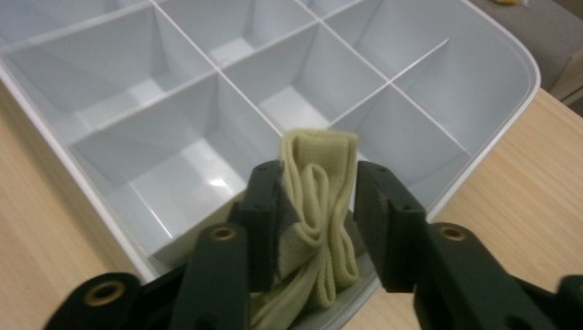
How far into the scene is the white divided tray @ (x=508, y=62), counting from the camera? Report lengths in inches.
The depth is 7.4 inches.
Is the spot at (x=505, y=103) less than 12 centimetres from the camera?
No
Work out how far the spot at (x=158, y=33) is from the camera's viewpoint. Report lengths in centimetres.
It's roughly 18.6 centimetres from the lens.
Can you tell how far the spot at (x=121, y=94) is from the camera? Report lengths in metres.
Around 0.202 metres.
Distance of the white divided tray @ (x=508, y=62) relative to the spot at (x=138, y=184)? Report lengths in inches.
About 9.5 inches apart.
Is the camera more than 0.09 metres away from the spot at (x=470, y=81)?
Yes
